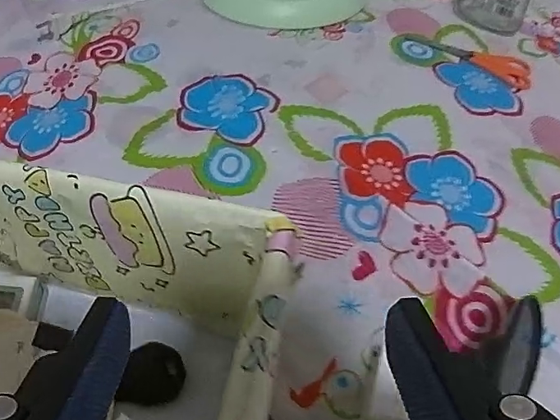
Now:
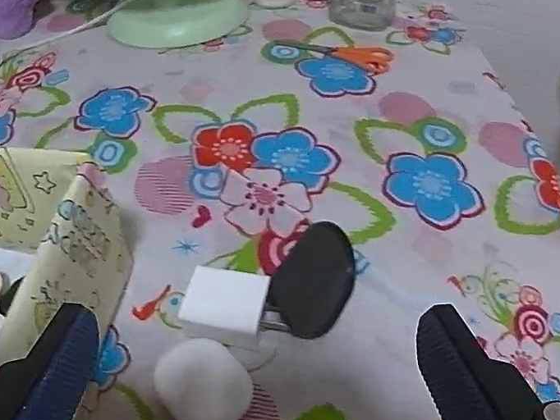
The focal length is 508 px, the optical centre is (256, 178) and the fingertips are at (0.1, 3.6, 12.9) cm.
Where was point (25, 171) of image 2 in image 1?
[172, 226]
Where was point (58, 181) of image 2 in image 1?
[226, 244]
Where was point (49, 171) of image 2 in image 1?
[213, 231]
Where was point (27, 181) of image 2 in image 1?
[173, 238]
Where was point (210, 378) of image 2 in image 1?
out of view
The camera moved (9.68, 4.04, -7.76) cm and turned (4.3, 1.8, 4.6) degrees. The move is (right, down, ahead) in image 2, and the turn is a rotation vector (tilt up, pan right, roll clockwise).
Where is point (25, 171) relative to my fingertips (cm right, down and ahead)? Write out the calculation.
In image 1: (172, 226)
Lens distortion: too large to triangulate
Estimated depth ~ 27.2 cm
Right of the camera ~ -13.4 cm
Down from the camera ~ -0.4 cm
From the fingertips = (right, down, depth) - fingertips = (-13.4, -0.4, 27.2) - (0.1, 3.6, 12.9) = (-13.5, -4.0, 14.3) cm
Would the fingertips close on that exact spot? no
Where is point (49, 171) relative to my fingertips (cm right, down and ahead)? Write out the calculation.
In image 1: (213, 231)
Lens distortion: too large to triangulate
Estimated depth ~ 26.9 cm
Right of the camera ~ -11.6 cm
Down from the camera ~ -0.4 cm
From the fingertips = (right, down, depth) - fingertips = (-11.6, -0.4, 26.9) - (0.1, 3.6, 12.9) = (-11.7, -4.0, 14.0) cm
Would the fingertips close on that exact spot? no
